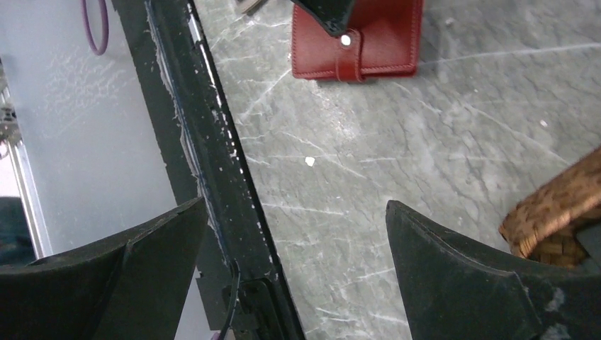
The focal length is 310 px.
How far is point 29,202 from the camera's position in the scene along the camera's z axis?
60.6cm

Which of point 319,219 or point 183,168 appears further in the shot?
point 183,168

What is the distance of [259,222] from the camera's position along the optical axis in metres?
0.331

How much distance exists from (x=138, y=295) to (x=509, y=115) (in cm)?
24.3

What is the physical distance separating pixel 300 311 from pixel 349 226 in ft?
0.358

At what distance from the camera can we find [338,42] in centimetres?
24.1

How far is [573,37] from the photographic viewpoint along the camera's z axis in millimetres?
197

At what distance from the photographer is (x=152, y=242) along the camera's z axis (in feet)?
0.322

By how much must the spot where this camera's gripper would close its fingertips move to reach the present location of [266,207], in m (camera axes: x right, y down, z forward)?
(-0.036, 0.022, 0.175)

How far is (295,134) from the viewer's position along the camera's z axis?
301 mm

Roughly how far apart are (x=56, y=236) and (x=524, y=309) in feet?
2.349

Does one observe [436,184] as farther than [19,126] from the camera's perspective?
No

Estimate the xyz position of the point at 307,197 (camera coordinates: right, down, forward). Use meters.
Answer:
(0.001, 0.029, 0.300)

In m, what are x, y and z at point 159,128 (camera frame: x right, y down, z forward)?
(-0.187, -0.051, 0.391)

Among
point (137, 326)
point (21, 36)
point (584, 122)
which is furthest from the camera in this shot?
point (21, 36)

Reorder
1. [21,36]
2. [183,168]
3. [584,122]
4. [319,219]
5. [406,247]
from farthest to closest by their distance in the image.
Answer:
[21,36] → [183,168] → [319,219] → [584,122] → [406,247]

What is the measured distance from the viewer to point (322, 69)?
251mm

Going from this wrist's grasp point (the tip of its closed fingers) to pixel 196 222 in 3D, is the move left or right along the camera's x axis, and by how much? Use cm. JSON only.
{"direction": "left", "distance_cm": 4.3}

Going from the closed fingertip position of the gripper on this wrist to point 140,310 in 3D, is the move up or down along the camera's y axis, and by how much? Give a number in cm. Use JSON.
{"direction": "down", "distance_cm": 2.4}

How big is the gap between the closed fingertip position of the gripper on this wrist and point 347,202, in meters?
0.139

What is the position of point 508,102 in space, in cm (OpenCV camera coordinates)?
(14.3, -4.7, 21.6)

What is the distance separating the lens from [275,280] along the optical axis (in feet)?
1.069

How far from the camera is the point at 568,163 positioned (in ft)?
0.664

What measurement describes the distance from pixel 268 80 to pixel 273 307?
0.773 ft

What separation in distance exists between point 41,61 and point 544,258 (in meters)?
0.753

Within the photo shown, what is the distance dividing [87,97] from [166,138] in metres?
0.199

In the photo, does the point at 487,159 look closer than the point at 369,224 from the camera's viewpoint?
Yes
